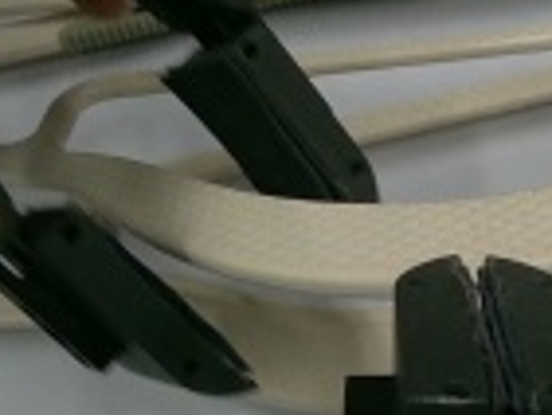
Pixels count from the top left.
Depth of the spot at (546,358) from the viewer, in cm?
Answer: Depth: 7.3 centimeters.
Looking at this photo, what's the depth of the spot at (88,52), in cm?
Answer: I'd say 23.4 centimeters.
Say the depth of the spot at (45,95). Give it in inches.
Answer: Close to 9.0 inches.
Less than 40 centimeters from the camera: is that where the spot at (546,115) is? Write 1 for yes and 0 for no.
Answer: 1
